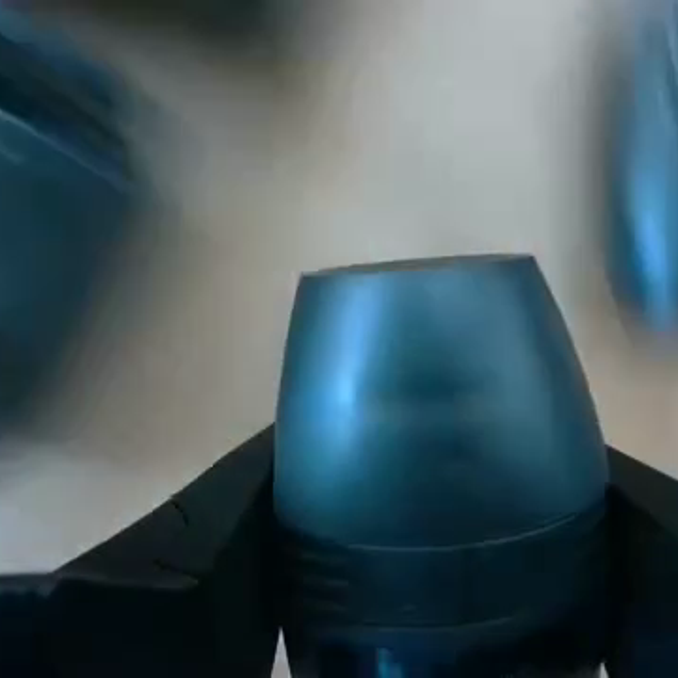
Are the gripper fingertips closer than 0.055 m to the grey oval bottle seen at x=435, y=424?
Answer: Yes.
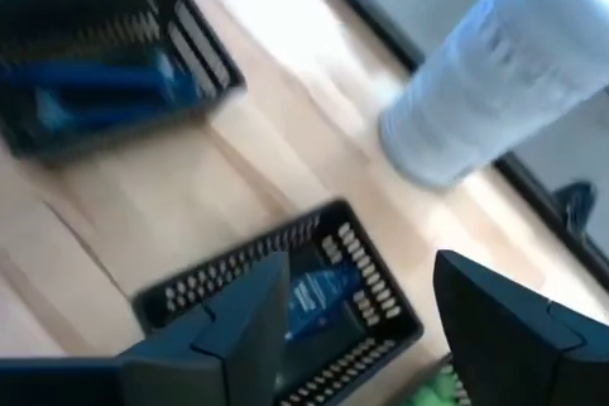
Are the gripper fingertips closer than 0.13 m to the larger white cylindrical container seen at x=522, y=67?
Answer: No.
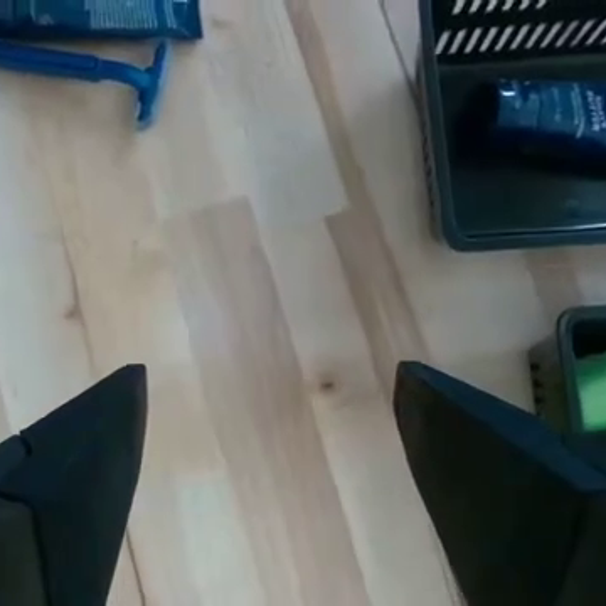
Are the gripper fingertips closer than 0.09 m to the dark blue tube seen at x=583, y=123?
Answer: No.
